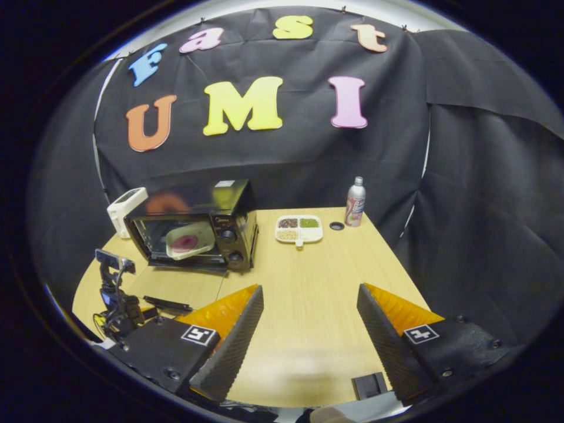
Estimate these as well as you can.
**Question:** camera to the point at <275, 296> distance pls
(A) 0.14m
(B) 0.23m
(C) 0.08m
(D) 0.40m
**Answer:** D

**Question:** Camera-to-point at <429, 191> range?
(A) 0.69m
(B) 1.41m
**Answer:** A

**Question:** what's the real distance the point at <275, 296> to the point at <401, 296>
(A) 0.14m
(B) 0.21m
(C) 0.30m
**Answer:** C

